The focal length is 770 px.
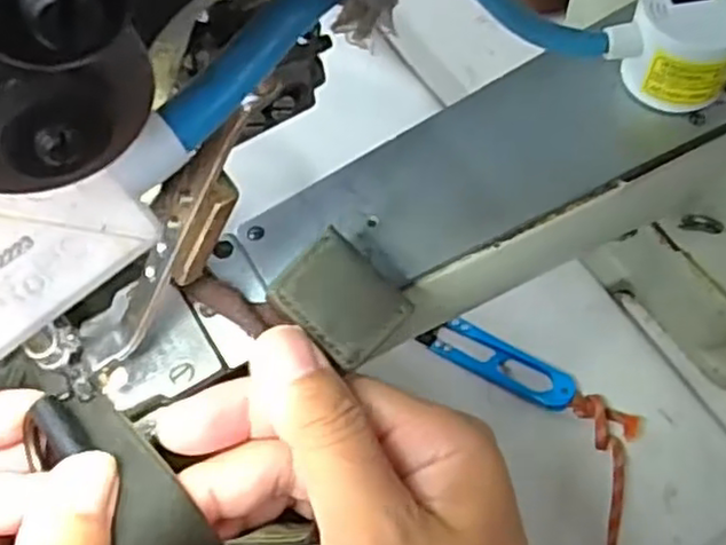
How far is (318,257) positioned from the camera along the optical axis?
22.1 cm

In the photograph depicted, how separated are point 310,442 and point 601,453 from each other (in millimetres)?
178

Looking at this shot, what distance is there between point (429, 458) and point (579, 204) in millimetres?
98

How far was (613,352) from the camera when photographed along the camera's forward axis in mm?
357

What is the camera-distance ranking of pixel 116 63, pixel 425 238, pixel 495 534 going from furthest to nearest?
pixel 425 238 → pixel 495 534 → pixel 116 63

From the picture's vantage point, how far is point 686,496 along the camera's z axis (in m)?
0.323

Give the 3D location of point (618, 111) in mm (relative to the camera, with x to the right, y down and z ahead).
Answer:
(88, -55, 262)

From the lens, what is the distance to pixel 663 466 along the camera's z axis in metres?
0.329

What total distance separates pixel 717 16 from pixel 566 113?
55mm

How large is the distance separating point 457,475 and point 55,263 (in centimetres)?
12.6

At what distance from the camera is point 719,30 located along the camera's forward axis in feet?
0.769

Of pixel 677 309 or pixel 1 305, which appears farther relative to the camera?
pixel 677 309

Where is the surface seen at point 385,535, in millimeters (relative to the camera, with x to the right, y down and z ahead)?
(6, 64, 186)

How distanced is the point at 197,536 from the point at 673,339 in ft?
0.870

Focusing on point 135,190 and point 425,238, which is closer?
point 135,190

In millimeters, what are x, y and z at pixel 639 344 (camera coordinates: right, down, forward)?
(132, 34, 358)

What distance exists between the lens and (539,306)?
372 mm

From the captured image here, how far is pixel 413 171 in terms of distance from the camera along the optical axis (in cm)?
25.3

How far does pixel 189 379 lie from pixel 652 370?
0.743ft

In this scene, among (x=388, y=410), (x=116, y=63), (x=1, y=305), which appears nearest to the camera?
(x=116, y=63)

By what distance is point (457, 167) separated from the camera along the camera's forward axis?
25.5 cm

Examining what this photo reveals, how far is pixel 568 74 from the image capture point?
0.890ft

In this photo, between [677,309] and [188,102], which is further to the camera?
[677,309]
